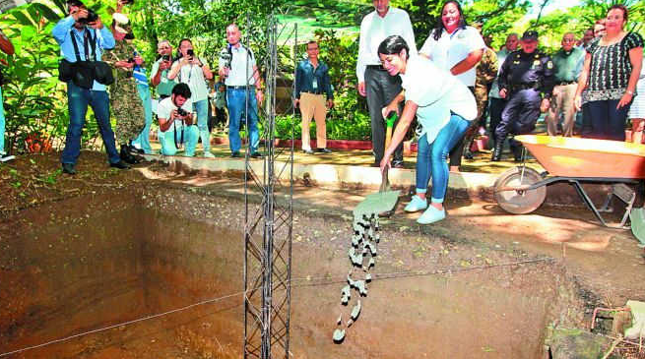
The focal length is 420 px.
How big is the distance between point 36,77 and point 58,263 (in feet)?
9.04

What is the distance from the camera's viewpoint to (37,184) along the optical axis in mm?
4648

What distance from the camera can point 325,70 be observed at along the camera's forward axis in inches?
263

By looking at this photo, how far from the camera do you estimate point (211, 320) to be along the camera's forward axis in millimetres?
4840

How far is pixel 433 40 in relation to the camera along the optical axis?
4462mm

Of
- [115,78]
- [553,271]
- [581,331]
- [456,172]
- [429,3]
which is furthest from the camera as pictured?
[429,3]

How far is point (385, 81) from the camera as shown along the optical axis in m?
4.61

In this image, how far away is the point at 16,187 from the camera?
4457mm

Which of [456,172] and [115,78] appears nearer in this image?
[456,172]

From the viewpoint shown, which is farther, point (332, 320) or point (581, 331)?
point (332, 320)

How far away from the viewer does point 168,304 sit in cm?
510

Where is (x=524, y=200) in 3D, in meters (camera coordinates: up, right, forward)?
(-0.19, 1.86, 3.90)

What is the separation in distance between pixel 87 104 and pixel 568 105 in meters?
6.56

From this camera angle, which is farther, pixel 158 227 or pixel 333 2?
pixel 333 2

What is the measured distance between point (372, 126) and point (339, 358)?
8.21 feet

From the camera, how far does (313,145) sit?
7.46 m

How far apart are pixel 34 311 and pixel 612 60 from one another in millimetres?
6185

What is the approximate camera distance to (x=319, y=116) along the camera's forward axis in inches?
268

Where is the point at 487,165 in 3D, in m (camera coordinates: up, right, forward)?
(0.17, 2.11, 5.41)

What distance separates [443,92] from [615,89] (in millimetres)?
1804

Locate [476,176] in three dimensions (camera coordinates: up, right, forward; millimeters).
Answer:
(29, 1617, 4455)

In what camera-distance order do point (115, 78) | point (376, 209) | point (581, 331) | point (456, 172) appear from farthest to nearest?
point (115, 78)
point (456, 172)
point (376, 209)
point (581, 331)

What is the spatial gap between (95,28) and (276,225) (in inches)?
121
